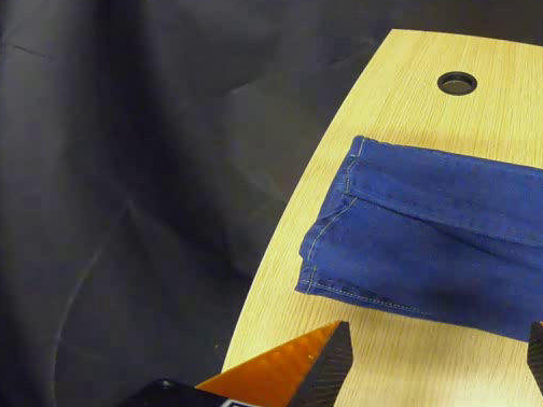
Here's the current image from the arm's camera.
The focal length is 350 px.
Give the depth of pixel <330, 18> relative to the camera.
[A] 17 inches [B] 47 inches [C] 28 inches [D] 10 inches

A

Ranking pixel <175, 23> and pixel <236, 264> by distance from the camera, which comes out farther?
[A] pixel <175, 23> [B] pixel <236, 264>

B

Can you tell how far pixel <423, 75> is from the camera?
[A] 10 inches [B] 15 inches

B

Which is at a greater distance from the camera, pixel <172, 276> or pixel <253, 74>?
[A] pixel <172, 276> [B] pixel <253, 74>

A

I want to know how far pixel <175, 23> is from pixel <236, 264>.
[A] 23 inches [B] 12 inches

A

